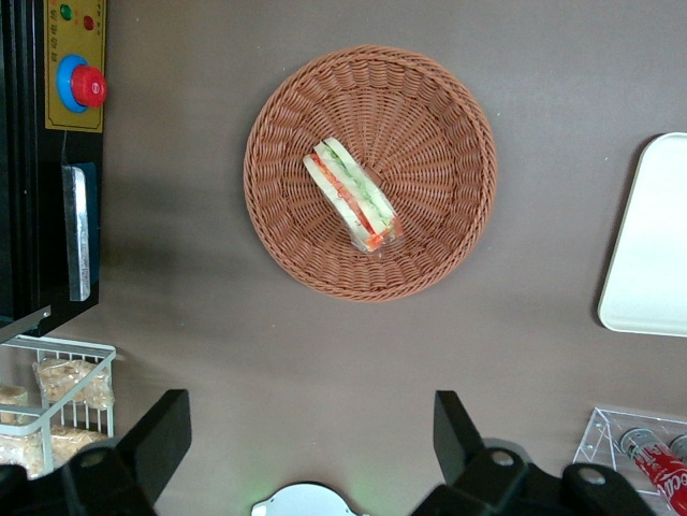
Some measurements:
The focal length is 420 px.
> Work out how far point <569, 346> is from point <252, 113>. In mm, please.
542 mm.
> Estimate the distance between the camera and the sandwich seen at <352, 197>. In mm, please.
448 mm.
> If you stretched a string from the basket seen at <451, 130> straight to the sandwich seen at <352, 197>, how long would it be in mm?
154 mm.
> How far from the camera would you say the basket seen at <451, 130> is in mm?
494 mm.
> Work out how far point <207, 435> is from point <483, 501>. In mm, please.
675 mm.
